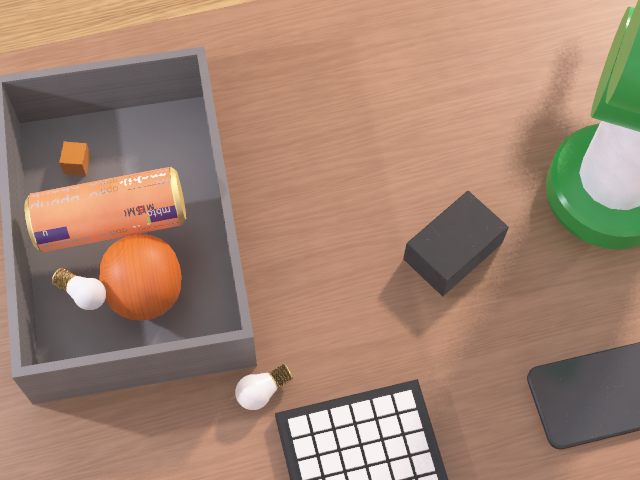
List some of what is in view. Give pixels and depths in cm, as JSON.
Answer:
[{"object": "bulb", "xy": [261, 387], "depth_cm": 91.3}, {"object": "box", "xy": [455, 243], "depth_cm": 96.8}]

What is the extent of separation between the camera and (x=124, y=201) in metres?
0.917

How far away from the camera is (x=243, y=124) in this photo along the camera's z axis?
1.062m

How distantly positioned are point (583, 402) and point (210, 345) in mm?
333

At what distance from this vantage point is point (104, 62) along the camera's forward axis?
1.001 metres

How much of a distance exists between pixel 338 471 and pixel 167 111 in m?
0.403

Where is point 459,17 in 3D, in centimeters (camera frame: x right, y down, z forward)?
(14.8, -23.7, 112.5)

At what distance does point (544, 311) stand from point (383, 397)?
177 millimetres

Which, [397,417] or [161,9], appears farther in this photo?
[161,9]

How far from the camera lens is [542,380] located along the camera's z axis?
0.942 meters

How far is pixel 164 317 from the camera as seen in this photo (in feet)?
3.174

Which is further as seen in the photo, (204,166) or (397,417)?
(204,166)

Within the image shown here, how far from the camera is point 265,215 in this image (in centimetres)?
101.8

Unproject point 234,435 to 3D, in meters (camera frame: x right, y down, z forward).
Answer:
(-0.075, 0.171, 0.924)

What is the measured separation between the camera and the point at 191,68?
1026 millimetres

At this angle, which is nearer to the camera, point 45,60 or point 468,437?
point 468,437

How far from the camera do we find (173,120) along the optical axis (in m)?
1.059

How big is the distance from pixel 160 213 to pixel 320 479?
0.266 metres
